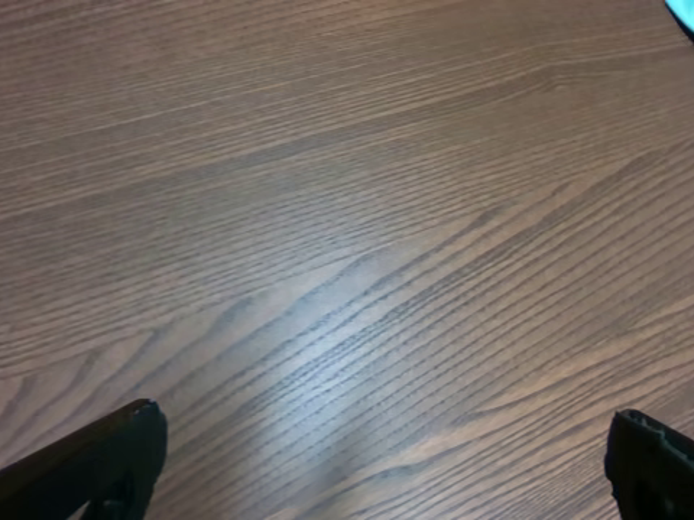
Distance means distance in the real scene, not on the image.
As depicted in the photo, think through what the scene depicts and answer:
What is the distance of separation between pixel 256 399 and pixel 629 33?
1.508 ft

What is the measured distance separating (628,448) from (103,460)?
0.303 ft

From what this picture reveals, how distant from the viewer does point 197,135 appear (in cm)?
31.6

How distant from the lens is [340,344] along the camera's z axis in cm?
29.0

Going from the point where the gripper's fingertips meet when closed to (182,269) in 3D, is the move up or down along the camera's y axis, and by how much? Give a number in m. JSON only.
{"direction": "up", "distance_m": 0.028}

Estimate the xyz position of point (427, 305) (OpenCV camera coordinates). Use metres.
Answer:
(0.053, 0.030, 0.306)

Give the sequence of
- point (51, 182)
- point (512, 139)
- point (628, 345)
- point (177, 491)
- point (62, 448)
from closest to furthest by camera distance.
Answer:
point (62, 448) → point (177, 491) → point (51, 182) → point (628, 345) → point (512, 139)

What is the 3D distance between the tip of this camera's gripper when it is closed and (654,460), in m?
0.05

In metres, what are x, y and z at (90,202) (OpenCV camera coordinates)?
(-0.151, -0.034, 0.292)

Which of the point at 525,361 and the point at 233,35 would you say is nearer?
the point at 525,361

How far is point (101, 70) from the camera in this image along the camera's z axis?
31.9 cm

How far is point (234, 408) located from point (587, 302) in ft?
0.82

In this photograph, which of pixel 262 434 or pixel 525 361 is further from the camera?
pixel 525 361

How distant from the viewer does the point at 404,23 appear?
0.38 metres

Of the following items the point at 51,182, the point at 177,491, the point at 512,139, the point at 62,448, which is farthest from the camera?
the point at 512,139

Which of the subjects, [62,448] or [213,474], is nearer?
[62,448]

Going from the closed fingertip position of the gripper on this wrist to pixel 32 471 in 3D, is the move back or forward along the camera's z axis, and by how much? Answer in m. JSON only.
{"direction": "back", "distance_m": 0.027}

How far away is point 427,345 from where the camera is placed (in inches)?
11.74

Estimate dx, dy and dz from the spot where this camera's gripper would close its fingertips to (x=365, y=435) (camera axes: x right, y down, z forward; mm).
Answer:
(3, 69, 181)

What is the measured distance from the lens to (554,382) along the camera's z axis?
0.999 feet

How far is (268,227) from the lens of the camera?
12.02 inches

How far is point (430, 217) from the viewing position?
32.7 cm

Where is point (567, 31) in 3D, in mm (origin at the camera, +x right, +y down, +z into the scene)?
(200, -208, 407)

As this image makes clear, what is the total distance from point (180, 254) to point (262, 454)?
0.13m

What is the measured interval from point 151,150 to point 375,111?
15.4cm

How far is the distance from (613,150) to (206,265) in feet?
1.09

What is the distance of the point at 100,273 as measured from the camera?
0.28m
